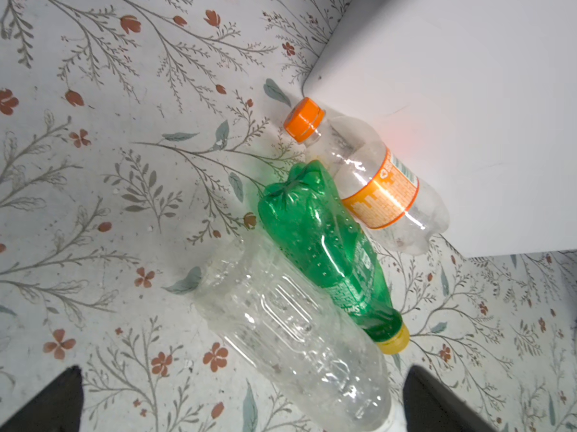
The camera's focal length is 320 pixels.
Q: In a left-to-right scan of the image, is the orange-capped bottle at (402, 212) met after or before the midpoint?
A: after
Q: In a Ken Burns effect going from the green bottle at (306, 220) to the orange-capped bottle at (402, 212), does the view drift right or left?
A: right
